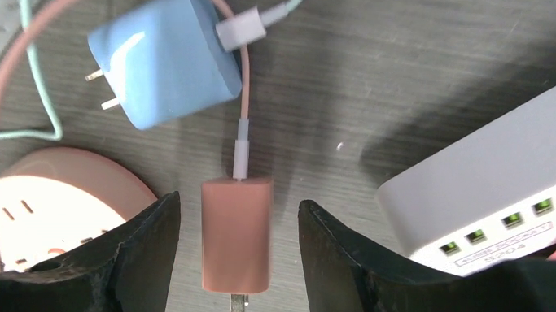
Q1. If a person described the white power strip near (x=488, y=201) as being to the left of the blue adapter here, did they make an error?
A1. yes

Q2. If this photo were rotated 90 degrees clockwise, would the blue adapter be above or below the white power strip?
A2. above

